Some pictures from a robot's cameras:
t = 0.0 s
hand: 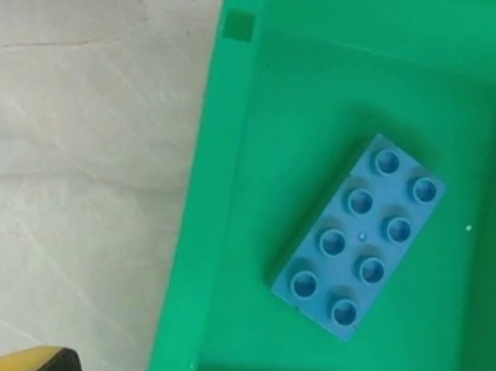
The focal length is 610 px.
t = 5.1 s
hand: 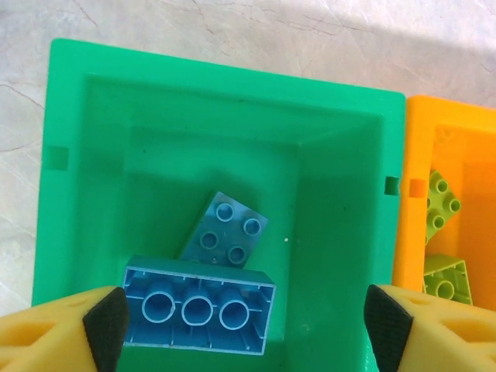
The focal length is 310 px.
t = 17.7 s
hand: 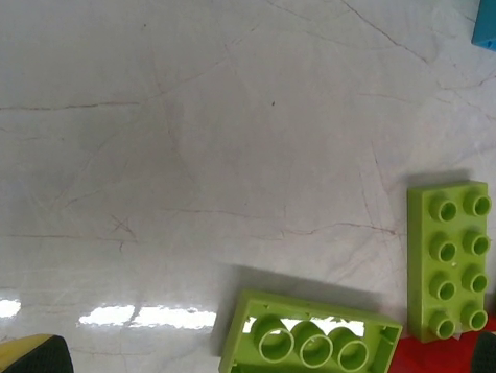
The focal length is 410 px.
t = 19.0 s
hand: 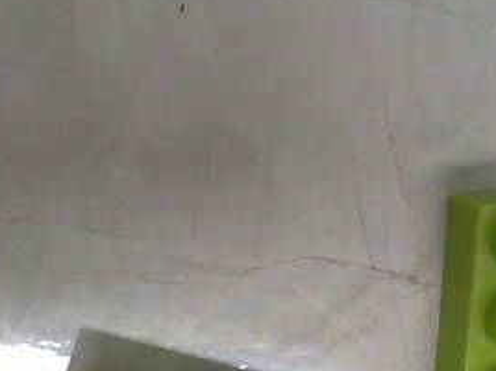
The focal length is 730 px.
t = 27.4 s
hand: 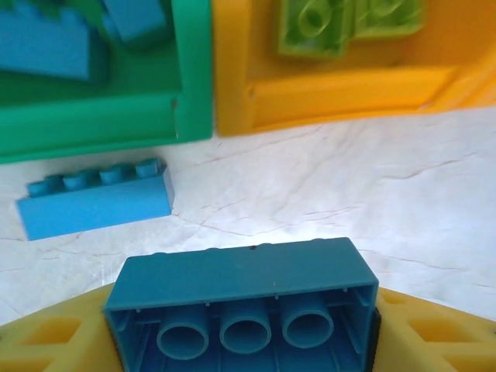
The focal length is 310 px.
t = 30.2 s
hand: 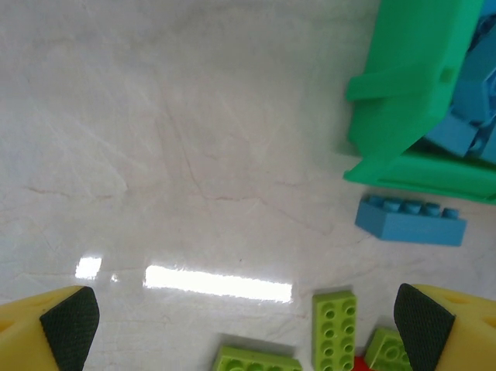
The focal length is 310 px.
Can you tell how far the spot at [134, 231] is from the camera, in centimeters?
The spot at [134, 231] sits about 19.3 cm away.

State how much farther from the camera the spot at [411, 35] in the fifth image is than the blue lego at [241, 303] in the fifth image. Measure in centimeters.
It's 8.3 cm farther away.

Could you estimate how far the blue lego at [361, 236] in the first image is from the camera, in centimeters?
19.9 cm.

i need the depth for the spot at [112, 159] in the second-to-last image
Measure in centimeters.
Looks like 16.1 cm.

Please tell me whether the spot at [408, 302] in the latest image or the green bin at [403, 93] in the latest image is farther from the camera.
The farther one is the green bin at [403, 93] in the latest image.

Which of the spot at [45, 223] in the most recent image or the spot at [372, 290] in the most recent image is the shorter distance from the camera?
That's the spot at [45, 223] in the most recent image.

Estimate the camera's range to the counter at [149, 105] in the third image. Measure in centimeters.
About 13.2 cm from the camera.

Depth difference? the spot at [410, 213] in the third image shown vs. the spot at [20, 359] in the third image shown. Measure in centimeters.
The spot at [410, 213] in the third image shown sits 8.2 cm further back.

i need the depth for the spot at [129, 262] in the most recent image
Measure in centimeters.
19.7 cm, roughly.

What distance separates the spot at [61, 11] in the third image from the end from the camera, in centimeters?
Around 11.3 cm.

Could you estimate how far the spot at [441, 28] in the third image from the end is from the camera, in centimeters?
About 13.7 cm from the camera.

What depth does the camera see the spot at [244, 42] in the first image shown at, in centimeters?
About 14.1 cm.

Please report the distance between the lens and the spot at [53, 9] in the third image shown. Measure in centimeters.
Around 12.1 cm.

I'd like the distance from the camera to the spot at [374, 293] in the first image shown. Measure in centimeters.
It's 19.9 cm away.

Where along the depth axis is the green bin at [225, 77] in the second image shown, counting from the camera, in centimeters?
Approximately 9.8 cm.

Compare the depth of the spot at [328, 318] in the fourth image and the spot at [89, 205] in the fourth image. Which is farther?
The spot at [328, 318] in the fourth image sits farther back.

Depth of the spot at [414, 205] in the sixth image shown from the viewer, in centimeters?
Looks like 19.9 cm.

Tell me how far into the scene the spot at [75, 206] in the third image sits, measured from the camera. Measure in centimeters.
Close to 13.0 cm.

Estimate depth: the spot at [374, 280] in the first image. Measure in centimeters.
Looks like 19.8 cm.

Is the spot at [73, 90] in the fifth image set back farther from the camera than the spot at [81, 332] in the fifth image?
yes

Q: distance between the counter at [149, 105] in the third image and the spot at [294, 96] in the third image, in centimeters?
Around 4.9 cm, point to point.

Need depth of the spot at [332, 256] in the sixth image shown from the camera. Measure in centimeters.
It's roughly 22.4 cm from the lens.

